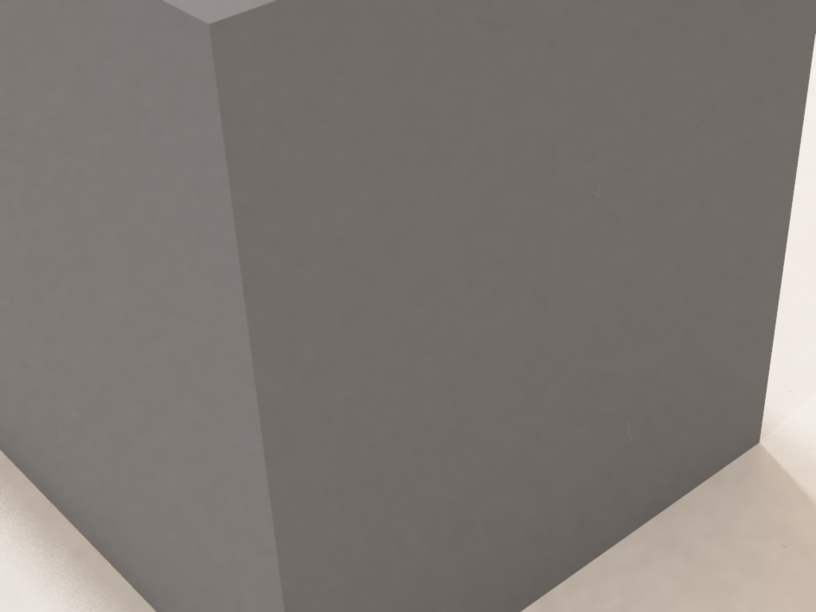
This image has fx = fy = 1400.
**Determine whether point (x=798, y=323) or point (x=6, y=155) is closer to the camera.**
point (x=6, y=155)

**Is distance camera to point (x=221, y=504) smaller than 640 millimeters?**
yes

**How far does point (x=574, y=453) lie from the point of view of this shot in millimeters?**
about 413 millimeters

